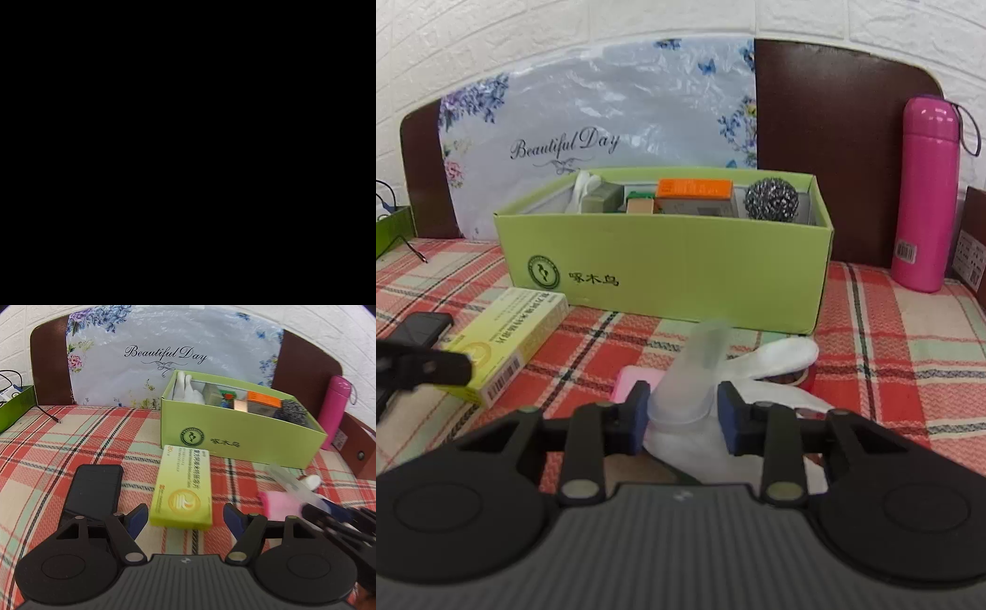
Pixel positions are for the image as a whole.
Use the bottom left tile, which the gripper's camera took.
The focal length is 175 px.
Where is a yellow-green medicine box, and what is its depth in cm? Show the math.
Location: (183, 490)
Edge pixels: (155, 484), (211, 491)
Apparent size = √((211 - 155)² + (491 - 484)²) = 56 px
Actual size ≈ 6.7 cm
Depth = focal length · actual size / apparent size = 175 · 6.7 / 56 = 20.9 cm
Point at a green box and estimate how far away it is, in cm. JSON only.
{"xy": [242, 436], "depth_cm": 24.8}
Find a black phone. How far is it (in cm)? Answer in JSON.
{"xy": [94, 490], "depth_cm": 19.9}
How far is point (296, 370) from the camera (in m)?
0.300
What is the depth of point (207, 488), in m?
0.208
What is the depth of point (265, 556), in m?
0.057
